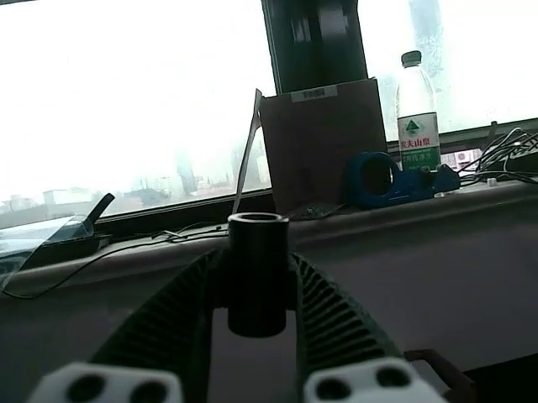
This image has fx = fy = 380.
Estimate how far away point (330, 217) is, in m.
0.542
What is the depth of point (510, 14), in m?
1.027
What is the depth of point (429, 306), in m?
0.579
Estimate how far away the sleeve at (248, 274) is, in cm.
13.0
